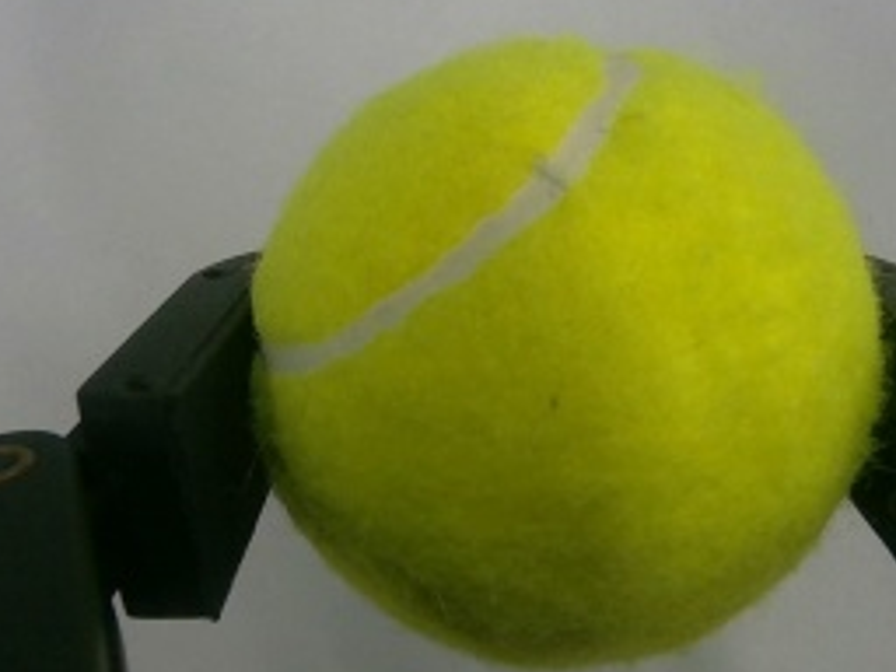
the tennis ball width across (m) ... 0.06
